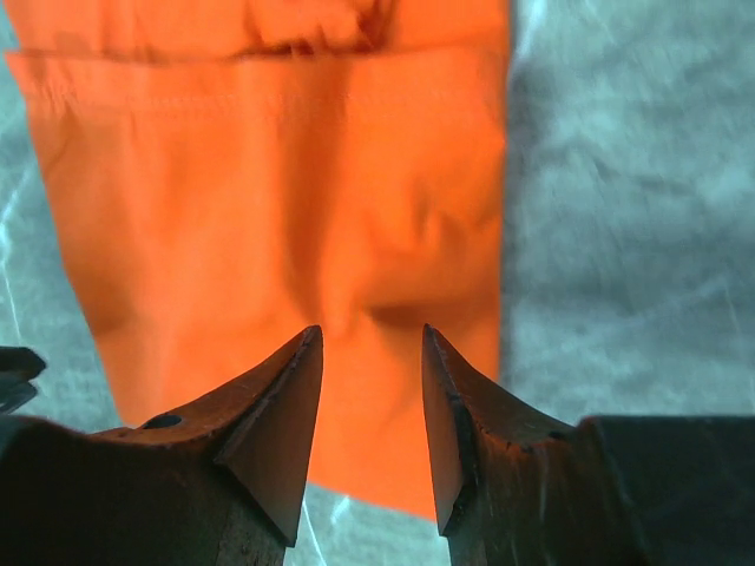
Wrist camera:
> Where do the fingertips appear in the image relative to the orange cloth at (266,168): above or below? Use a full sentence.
In the image, the fingertips are below the orange cloth at (266,168).
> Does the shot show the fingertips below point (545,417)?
No.
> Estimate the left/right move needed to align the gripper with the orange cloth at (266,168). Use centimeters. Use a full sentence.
To be in line with the orange cloth at (266,168), the fingertips should slide 3.6 cm to the left.
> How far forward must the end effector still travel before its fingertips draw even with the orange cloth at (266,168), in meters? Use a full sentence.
Along the gripper's pointing direction, the orange cloth at (266,168) lies ahead of the fingertips by 0.048 m.
